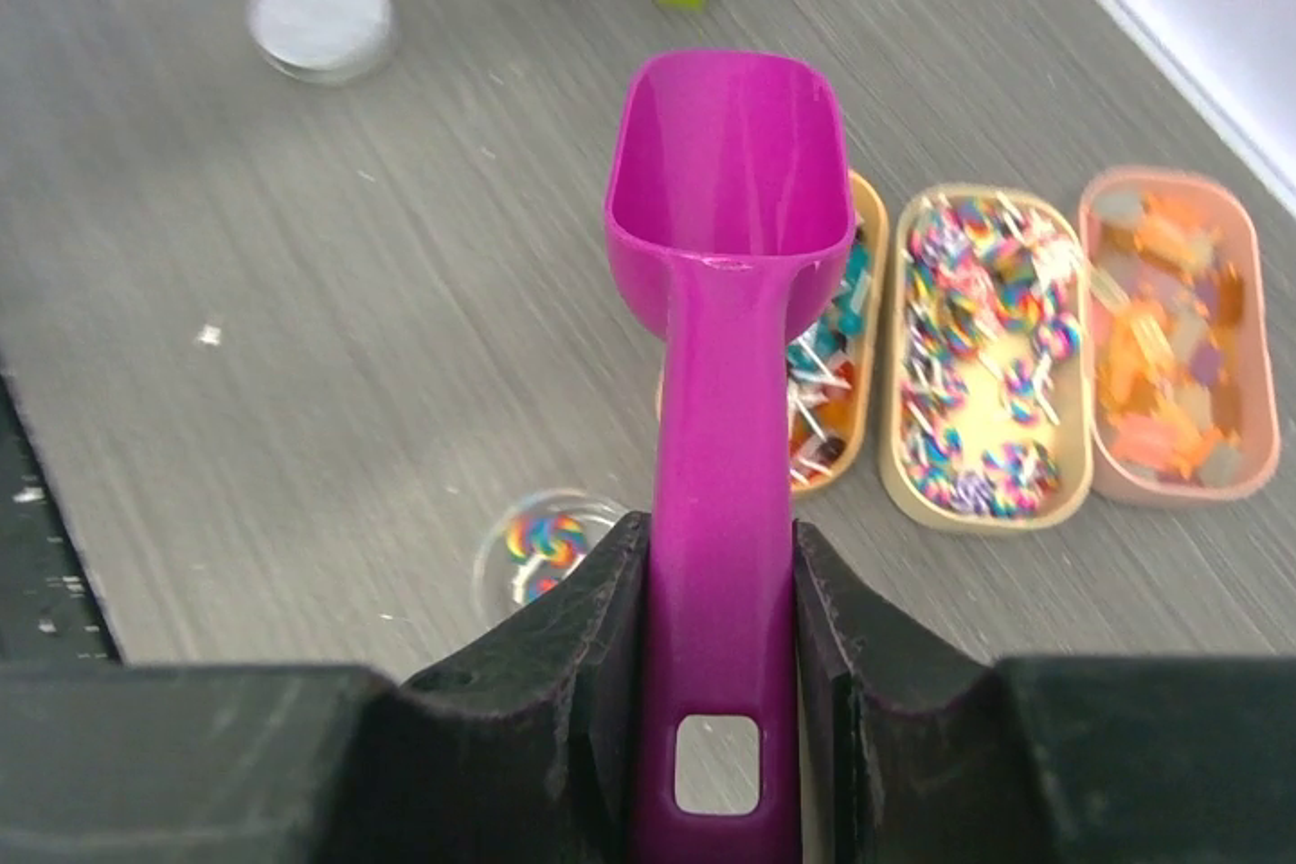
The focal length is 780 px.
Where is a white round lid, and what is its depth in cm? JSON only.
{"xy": [323, 44], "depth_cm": 48.1}
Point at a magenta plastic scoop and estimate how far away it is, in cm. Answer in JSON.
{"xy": [731, 216], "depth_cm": 19.5}
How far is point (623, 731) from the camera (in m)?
0.096
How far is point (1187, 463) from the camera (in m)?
0.416
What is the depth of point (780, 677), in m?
0.109
